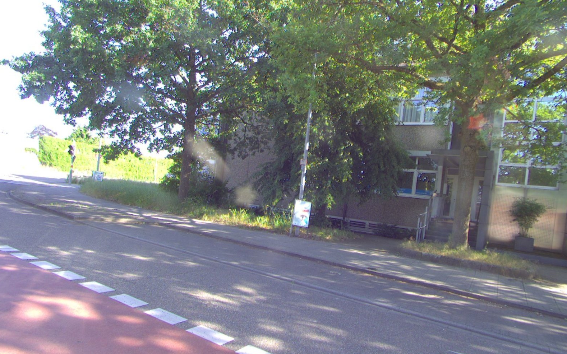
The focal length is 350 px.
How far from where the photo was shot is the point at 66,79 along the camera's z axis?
12960mm

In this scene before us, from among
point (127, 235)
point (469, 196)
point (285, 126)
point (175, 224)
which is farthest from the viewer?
point (285, 126)

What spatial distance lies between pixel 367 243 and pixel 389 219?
275 inches

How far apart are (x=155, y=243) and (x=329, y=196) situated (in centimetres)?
686

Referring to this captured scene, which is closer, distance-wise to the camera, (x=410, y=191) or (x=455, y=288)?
(x=455, y=288)

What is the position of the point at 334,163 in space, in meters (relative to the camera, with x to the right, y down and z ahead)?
(2.05, -0.52, 14.27)

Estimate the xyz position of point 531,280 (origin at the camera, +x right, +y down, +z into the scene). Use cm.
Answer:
(618, 249, 862)

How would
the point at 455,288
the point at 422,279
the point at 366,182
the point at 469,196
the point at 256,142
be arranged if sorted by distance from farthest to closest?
the point at 256,142 → the point at 366,182 → the point at 469,196 → the point at 422,279 → the point at 455,288

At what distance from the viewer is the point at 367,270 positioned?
8061 mm

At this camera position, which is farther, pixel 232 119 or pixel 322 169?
pixel 232 119

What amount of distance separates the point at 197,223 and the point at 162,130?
812cm

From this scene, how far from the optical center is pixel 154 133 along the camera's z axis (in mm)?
19286

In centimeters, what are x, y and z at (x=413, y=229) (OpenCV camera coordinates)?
(693, 270, 1877)

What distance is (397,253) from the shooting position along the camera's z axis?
10819 millimetres

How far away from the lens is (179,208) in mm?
15920

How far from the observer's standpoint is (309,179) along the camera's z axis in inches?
548

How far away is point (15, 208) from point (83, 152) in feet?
203

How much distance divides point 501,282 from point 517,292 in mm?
905

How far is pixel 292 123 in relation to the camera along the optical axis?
1361 centimetres

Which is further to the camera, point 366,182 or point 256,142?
point 256,142

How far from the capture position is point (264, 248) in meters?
9.55

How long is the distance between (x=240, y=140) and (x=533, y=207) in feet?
49.7

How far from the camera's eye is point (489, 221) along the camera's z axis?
53.8ft
